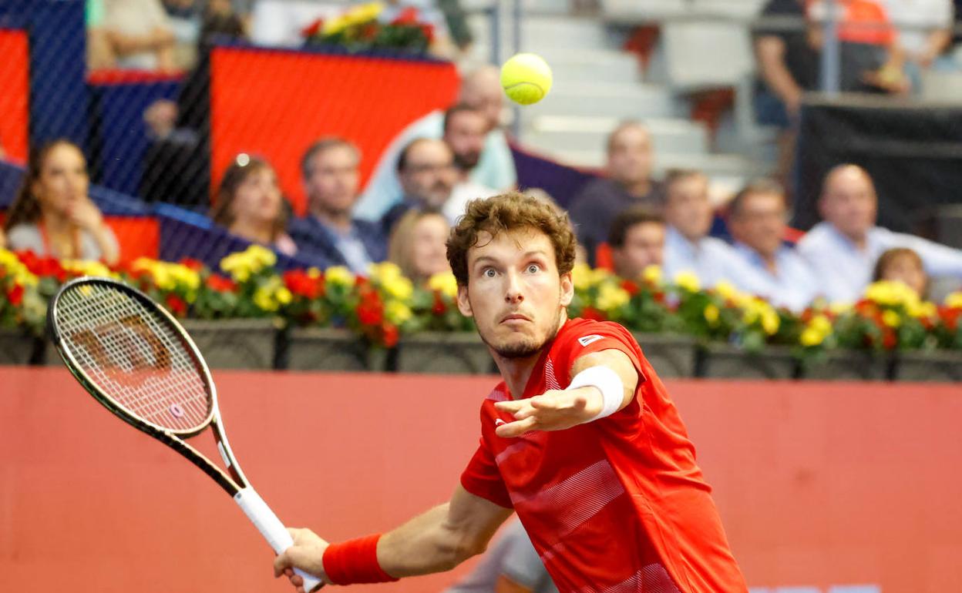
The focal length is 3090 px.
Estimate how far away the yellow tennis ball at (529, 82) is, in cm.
1017.2
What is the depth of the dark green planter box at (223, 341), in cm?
1170.3
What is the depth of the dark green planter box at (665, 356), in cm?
1310.9
